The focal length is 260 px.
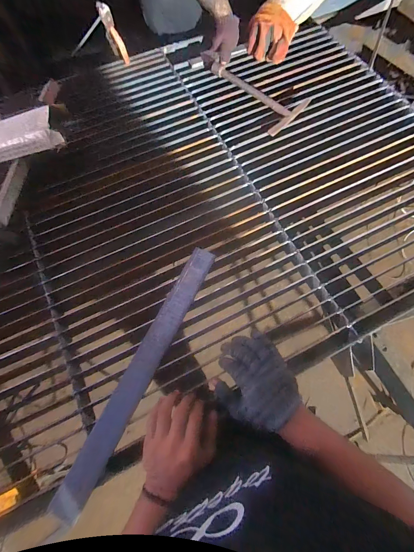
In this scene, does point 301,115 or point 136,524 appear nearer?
point 136,524

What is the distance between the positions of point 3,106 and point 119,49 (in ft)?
1.183

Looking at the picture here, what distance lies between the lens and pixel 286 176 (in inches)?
24.54

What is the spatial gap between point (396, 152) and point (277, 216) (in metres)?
0.355

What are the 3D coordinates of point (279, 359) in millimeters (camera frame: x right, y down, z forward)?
(117, 134, 427)

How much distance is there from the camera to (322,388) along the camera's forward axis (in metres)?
1.411

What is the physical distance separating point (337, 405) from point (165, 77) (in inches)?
62.18

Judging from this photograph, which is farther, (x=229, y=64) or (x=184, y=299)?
(x=229, y=64)

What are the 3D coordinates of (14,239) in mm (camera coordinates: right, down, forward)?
(-398, -75, 547)

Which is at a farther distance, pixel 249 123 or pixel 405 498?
pixel 249 123

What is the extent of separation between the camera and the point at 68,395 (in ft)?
1.508

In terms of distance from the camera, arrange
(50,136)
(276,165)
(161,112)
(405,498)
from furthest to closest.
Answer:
(161,112), (276,165), (50,136), (405,498)

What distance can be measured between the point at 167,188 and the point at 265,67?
49.3 centimetres

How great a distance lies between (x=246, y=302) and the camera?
0.540 m

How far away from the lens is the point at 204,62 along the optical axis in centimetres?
76.7

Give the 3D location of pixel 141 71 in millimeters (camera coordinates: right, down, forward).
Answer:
(-190, -594, 768)

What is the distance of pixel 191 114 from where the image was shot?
2.304 feet

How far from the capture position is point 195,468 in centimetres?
38.0

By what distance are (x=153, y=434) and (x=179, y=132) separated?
0.667 m

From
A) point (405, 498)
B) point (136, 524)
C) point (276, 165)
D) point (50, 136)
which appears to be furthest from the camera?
point (276, 165)

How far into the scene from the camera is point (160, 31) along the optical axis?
2.763 ft

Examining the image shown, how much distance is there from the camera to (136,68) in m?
0.772

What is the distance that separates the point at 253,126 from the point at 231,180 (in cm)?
17.8
